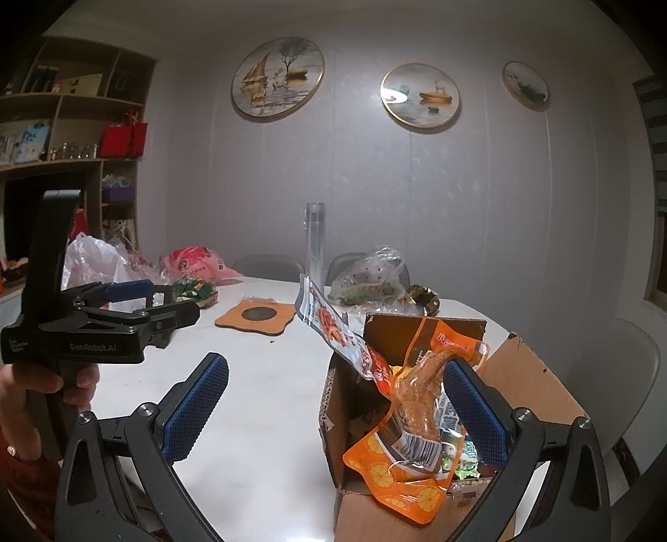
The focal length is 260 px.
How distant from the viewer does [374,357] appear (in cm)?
20.9

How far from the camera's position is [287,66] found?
3.410 feet

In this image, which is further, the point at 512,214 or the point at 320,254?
the point at 512,214

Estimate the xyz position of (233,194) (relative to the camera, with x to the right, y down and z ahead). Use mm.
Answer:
(-578, -522, 1362)

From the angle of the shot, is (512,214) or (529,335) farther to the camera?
(529,335)

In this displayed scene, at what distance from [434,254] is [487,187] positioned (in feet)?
1.455

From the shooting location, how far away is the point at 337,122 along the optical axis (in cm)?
111.6

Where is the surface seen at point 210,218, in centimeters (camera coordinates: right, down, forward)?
(-76.4, -40.7, 144.3)

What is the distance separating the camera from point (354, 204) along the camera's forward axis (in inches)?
48.15

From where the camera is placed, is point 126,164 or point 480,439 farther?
point 126,164

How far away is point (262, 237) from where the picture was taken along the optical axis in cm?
139.1

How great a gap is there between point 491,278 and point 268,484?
130.2 centimetres

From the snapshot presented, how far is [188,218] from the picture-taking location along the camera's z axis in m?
1.485

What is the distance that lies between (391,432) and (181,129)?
1981 mm

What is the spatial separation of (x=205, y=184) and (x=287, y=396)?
1479 millimetres

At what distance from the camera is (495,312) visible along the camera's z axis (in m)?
1.174

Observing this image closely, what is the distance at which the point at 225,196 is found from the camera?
1380mm
